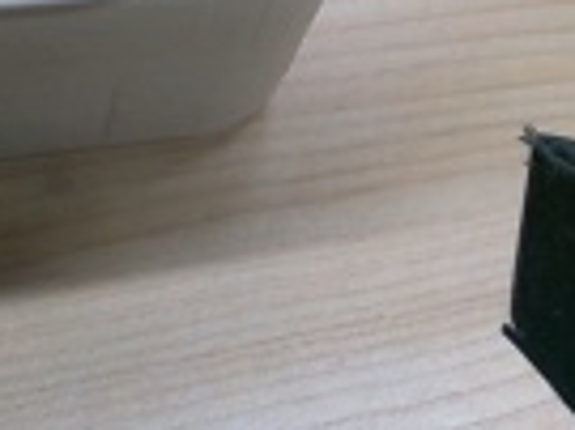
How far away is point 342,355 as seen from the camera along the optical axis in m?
0.176

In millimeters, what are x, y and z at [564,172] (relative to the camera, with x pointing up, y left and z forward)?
(5, -27, 99)

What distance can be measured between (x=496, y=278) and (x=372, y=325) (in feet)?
0.100

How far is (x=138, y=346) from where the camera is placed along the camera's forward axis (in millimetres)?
164

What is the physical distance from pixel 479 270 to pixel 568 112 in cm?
5.7

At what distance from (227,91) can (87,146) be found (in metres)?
0.030

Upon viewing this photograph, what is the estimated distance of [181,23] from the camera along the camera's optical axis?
155mm

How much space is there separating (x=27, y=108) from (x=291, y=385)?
6.8 centimetres

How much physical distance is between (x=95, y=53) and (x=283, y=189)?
5.5 cm

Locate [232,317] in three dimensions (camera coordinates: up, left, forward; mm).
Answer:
(-19, 11, 173)

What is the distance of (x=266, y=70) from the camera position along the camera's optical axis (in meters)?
0.180

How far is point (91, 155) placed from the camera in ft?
0.605

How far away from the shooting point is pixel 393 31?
231 mm

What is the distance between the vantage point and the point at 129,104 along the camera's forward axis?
172mm

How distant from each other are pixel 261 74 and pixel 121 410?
69 mm

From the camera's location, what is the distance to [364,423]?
0.169m

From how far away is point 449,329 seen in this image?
18.6 centimetres

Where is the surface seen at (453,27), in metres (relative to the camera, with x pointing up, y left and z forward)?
(0.047, -0.040, 0.238)
